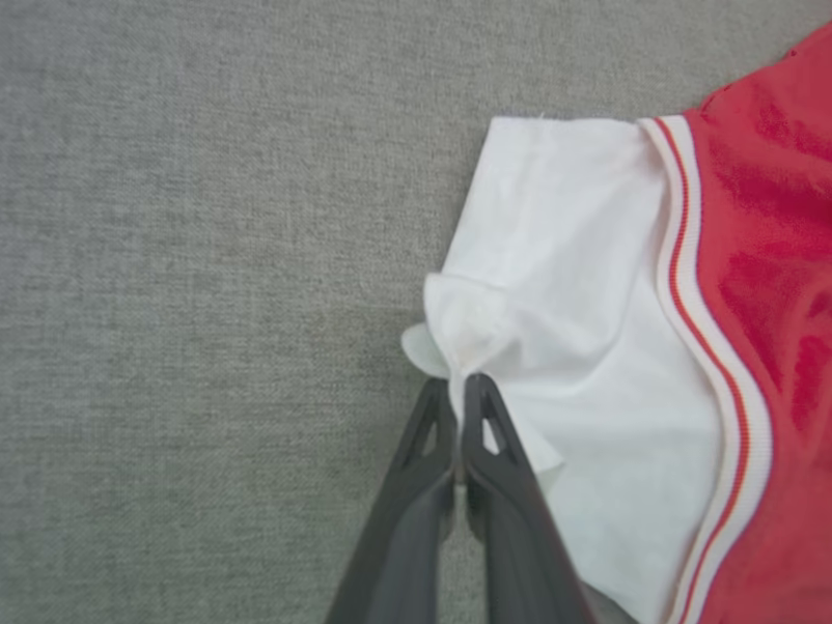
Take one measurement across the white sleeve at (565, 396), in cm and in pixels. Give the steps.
Actual size ≈ 14.2 cm
Edge pixels: (502, 117), (611, 599)
Apparent size = √((611 - 502)² + (599 - 117)²) = 494 px
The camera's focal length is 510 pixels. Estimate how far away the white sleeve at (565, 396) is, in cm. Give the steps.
Distance = focal length × actual size / apparent size = 510 × 14.2 / 494 = 14.7 cm
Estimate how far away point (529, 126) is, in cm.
15.0
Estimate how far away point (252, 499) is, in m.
0.116
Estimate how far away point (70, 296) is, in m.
0.110
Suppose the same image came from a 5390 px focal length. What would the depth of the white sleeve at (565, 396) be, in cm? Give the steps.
Distance = focal length × actual size / apparent size = 5390 × 14.2 / 494 = 154.9 cm
